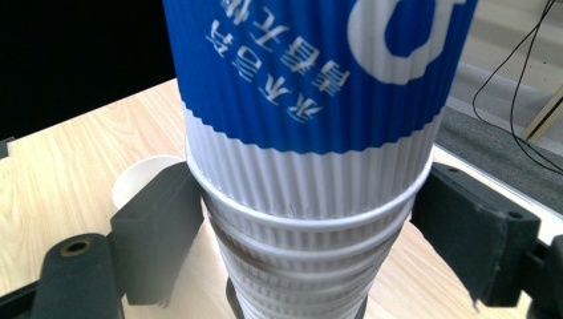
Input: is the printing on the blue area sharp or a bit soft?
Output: a bit soft
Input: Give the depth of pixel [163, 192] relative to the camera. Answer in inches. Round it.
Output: Roughly 3 inches from the viewpoint.
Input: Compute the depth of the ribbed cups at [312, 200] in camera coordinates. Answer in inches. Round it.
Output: 2 inches, roughly.
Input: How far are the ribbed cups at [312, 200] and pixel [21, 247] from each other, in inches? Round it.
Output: That's roughly 17 inches.
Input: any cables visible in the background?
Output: yes, thin dark ones at upper right
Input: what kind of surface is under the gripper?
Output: light wood-grain tabletop
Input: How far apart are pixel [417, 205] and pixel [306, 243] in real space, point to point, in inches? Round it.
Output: Best guess: 2 inches.
